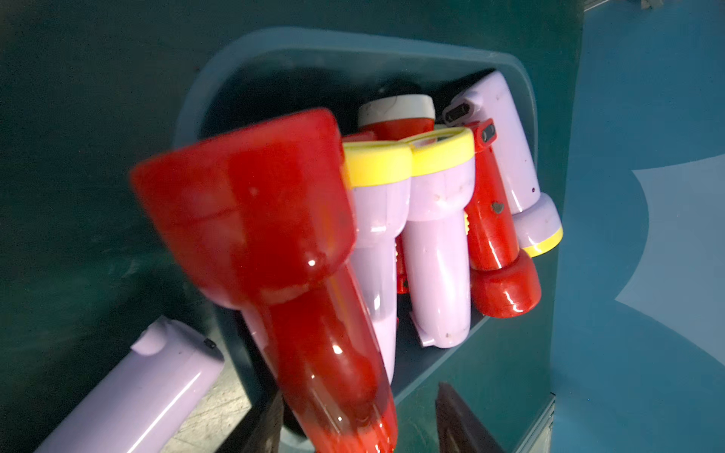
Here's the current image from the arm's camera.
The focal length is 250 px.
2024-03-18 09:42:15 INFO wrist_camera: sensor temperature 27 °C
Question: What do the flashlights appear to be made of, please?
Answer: They appear to be made of shiny plastic.

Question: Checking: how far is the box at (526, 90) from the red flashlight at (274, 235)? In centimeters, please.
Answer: Estimated: 20.4 centimetres.

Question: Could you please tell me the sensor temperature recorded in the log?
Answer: It was 27 °C.

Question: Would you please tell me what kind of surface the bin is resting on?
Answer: It is resting on a dark, greenish surface.

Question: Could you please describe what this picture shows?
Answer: Several red and pale lilac flashlights are gathered in a dark bin, with a large red one in front and another pale one lying outside the bin.

